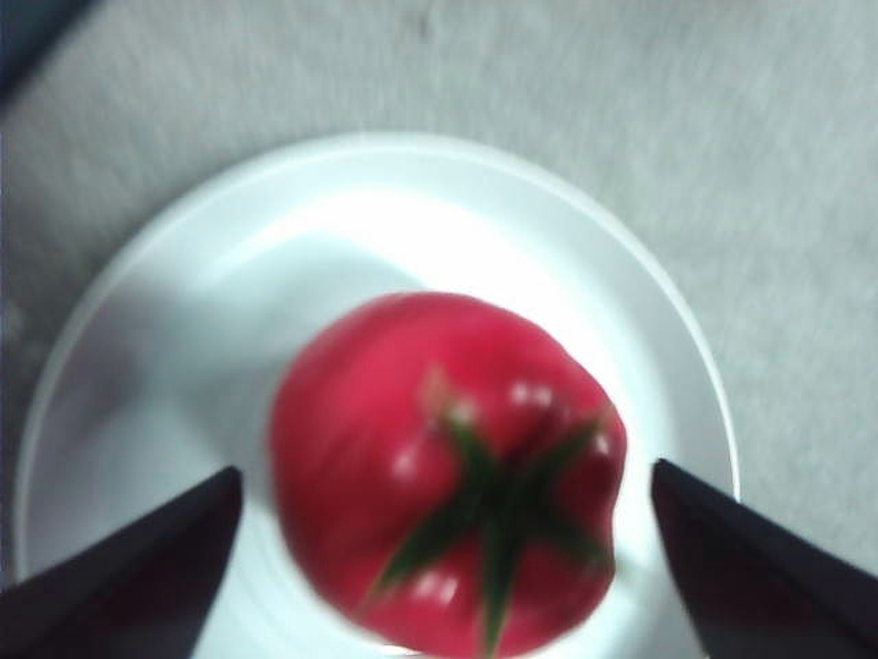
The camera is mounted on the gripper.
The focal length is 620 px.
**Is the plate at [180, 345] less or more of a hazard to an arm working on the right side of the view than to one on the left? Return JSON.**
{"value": "less"}

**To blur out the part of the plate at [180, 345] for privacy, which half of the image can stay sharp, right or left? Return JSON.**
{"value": "right"}

